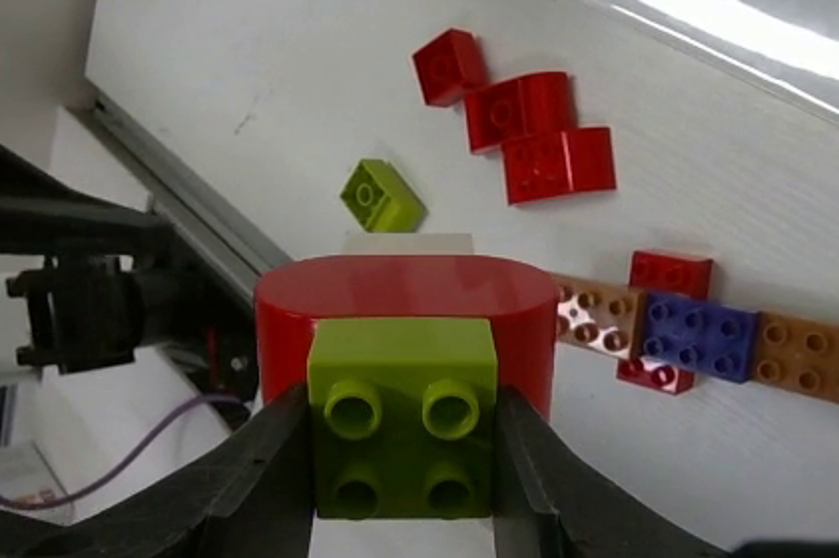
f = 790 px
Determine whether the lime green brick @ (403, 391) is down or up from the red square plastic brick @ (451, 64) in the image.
down
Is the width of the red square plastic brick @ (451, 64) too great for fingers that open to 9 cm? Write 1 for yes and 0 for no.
0
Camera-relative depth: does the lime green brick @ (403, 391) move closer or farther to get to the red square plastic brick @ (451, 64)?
farther
